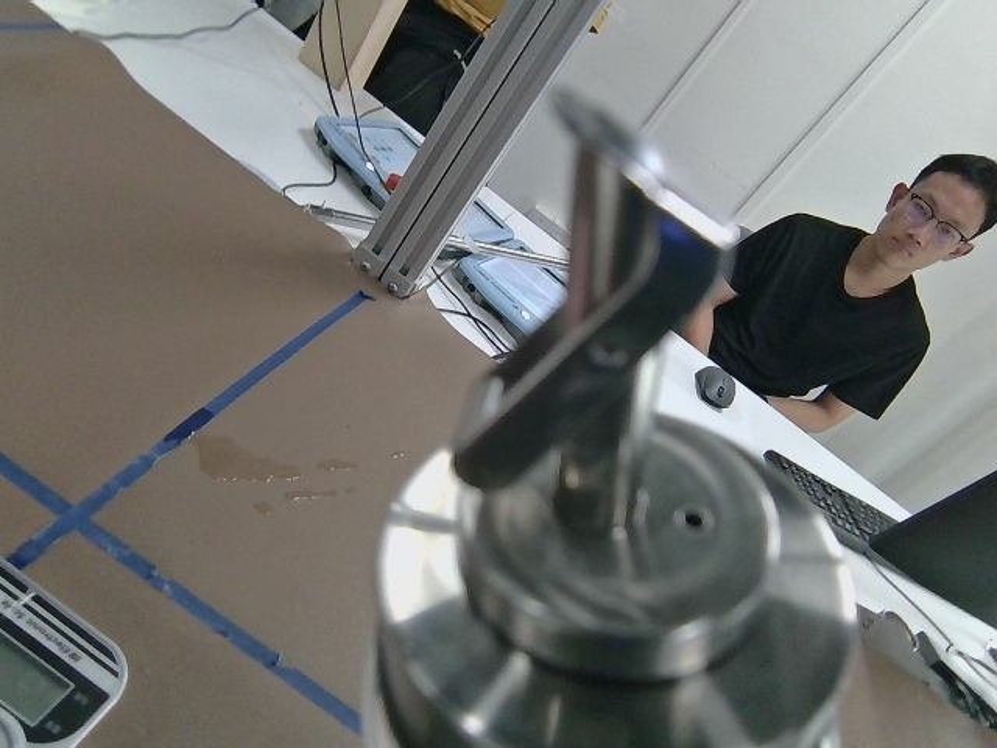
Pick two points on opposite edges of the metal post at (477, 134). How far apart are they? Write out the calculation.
True size ≈ 6.1 cm
Endpoints: (441, 111), (503, 150)
Size in pixels = √((503 - 441)² + (150 - 111)²) = 73 px
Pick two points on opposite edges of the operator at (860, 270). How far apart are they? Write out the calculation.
True size ≈ 38.3 cm
Endpoints: (780, 218), (925, 312)
Size in pixels = √((925 - 780)² + (312 - 218)²) = 173 px
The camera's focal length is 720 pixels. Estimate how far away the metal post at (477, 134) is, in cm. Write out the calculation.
Depth = focal length · true size / size in pixels = 720 · 6.1 / 73 = 60.2 cm
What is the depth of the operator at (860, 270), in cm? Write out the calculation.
Depth = focal length · true size / size in pixels = 720 · 38.3 / 173 = 159.4 cm
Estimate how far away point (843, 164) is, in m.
2.269
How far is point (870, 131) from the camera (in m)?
2.211
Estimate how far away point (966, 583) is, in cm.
82.5
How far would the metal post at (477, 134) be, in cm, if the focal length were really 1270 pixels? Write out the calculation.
Depth = focal length · true size / size in pixels = 1270 · 6.1 / 73 = 106.1 cm
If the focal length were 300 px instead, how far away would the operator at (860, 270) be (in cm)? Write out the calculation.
Depth = focal length · true size / size in pixels = 300 · 38.3 / 173 = 66.4 cm
